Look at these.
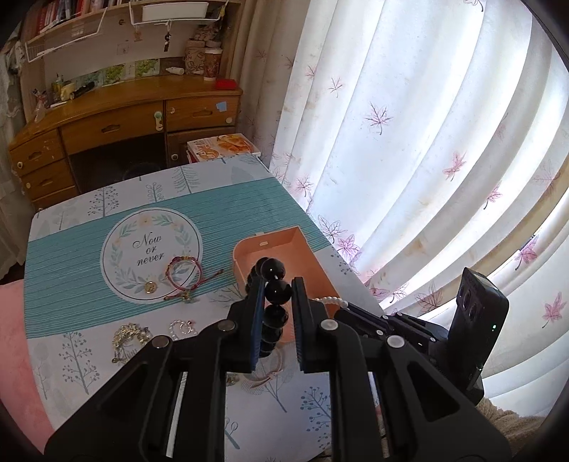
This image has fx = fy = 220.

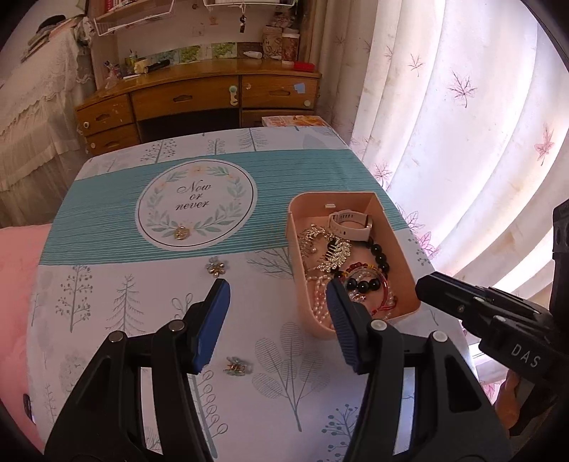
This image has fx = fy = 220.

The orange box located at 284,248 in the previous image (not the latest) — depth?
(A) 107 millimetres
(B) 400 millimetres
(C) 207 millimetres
(B) 400 millimetres
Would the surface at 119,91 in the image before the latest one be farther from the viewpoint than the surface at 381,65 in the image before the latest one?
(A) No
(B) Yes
(B) Yes
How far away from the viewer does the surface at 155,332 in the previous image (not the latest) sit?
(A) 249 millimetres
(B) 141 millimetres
(A) 249 millimetres
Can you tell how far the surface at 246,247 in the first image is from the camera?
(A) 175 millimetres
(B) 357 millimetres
(B) 357 millimetres
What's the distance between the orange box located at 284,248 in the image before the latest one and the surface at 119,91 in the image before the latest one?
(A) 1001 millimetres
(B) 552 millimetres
(A) 1001 millimetres
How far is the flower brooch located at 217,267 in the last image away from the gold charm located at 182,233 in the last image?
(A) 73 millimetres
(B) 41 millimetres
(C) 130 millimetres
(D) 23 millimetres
(A) 73 millimetres
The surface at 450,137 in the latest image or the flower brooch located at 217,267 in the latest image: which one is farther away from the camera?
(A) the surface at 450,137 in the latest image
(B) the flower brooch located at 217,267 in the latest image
(A) the surface at 450,137 in the latest image
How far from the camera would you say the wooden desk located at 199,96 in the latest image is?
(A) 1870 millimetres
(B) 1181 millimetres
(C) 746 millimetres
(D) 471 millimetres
(C) 746 millimetres
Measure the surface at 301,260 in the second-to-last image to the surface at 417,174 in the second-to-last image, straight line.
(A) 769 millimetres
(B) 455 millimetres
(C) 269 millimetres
(C) 269 millimetres
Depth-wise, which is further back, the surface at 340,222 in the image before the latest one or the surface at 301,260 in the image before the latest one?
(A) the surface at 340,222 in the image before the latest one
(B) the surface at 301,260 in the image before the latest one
(A) the surface at 340,222 in the image before the latest one
